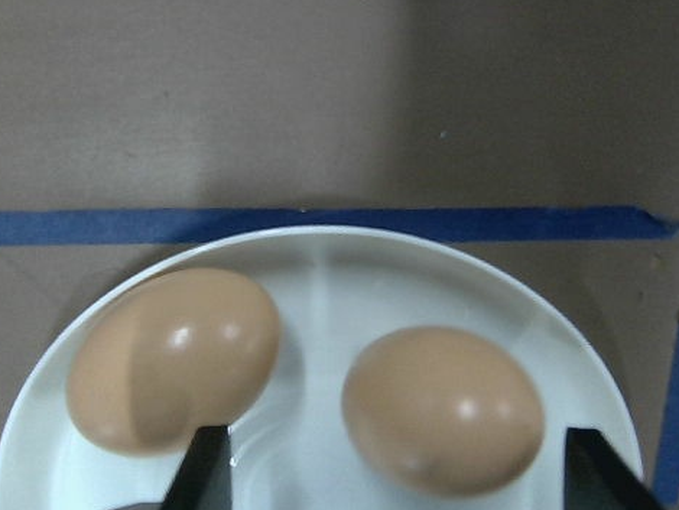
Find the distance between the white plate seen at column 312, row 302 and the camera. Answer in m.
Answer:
0.182
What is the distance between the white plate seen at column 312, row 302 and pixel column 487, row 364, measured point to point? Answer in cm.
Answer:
4.9
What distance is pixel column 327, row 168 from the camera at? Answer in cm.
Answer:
17.9
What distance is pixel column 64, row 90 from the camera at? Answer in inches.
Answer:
6.7
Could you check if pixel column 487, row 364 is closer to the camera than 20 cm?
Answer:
Yes.
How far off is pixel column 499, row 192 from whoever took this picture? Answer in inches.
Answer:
7.2
